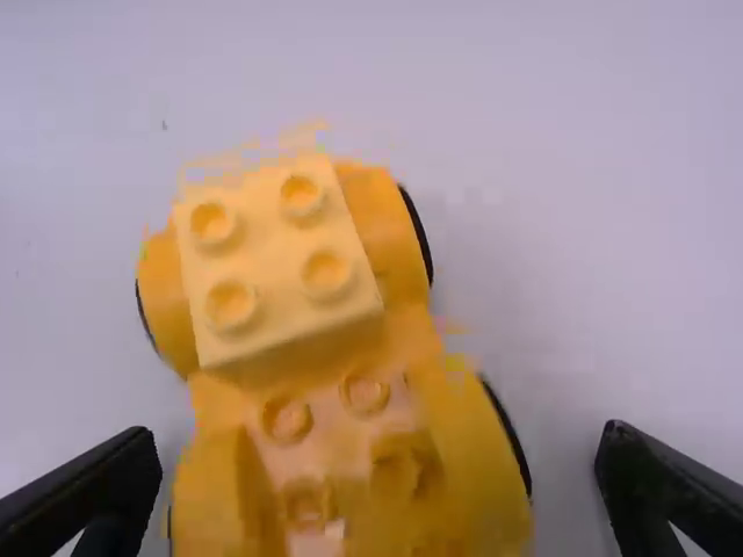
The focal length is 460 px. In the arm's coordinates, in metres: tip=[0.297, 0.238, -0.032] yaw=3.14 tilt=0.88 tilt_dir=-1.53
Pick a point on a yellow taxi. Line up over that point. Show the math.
Yellow taxi: pixel (464, 476)
Where the gripper would land: (376, 450)
Gap right in the picture ≈ 0.015 m
Gap up in the picture ≈ -0.006 m
Picture right, in the arm's axes = (cos(yaw), sin(yaw)) = (cos(3.14), sin(3.14)) = (-1.000, 0.002)
Picture up, in the arm's axes = (-sin(yaw), cos(yaw)) = (-0.002, -1.000)
Move = gap right · picture right + gap up · picture up = 0.015 · (-1.000, 0.002) + (-0.006) · (-0.002, -1.000) = (-0.015, 0.006) m
New position = tip + move = (0.297, 0.238) + (-0.015, 0.006) = (0.282, 0.244) m
Distance to move = √((-0.015)² + 0.006²) = 0.016 m
Lined up before moving (within 0.02 m)? 0.016 < 0.02, so yes
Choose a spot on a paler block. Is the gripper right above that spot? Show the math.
Paler block: pixel (279, 261)
Where the gripper would land: (376, 450)
Gap right in the picture ≈ -0.015 m
Gap up in the picture ≈ 0.030 m
Picture right, in the arm's axes = (cos(yaw), sin(yaw)) = (cos(3.14), sin(3.14)) = (-1.000, 0.002)
Picture up, in the arm's axes = (-sin(yaw), cos(yaw)) = (-0.002, -1.000)
Move = gap right · picture right + gap up · picture up = -0.015 · (-1.000, 0.002) + 0.030 · (-0.002, -1.000) = (0.015, -0.030) m
New position = tip + move = (0.297, 0.238) + (0.015, -0.030) = (0.312, 0.208) m
Distance to move = √(0.015² + (-0.030)²) = 0.034 m
Lined up (within 0.02 m)? 0.034 ≥ 0.02, so no
